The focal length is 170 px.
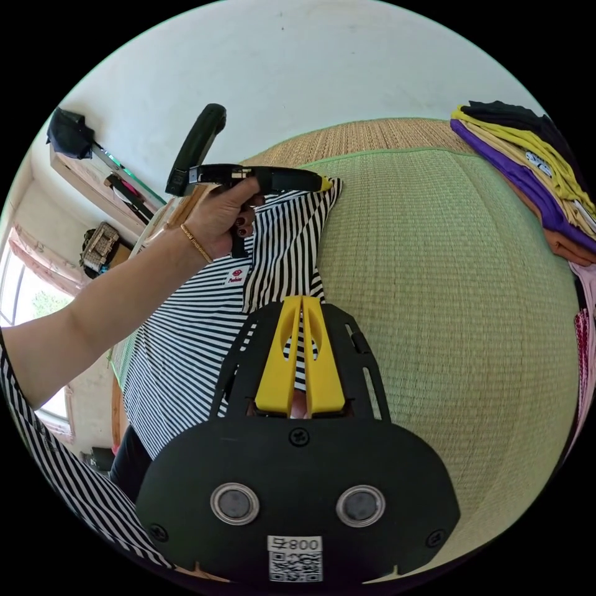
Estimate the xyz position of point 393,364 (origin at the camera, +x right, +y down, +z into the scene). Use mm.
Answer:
(94, 63, 152)

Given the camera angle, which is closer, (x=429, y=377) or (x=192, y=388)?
(x=429, y=377)

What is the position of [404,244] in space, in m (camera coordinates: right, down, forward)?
(0.134, -0.072, 0.191)

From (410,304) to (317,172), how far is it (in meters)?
0.350

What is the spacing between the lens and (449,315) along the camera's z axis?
14.0 centimetres

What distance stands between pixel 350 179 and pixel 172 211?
3.361 ft

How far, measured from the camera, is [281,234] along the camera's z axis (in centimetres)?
28.6

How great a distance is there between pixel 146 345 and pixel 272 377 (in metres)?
0.569

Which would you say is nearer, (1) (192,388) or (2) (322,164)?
(1) (192,388)

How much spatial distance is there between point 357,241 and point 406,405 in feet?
0.672

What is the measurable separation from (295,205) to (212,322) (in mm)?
261

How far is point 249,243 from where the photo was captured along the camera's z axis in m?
0.321

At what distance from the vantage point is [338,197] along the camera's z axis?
273mm

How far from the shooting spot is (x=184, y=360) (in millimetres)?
289

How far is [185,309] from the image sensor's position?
349 millimetres

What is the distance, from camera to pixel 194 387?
0.250 metres

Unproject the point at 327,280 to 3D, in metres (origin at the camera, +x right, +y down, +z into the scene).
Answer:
(0.037, -0.027, 0.223)

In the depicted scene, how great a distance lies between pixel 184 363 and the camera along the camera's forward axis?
11.28 inches

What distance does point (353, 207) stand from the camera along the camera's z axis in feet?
0.820

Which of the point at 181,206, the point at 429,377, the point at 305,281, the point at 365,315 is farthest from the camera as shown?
the point at 181,206

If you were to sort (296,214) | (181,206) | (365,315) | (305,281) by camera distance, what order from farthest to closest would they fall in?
(181,206)
(296,214)
(305,281)
(365,315)

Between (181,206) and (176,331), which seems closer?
(176,331)

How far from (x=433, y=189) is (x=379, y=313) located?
231 mm
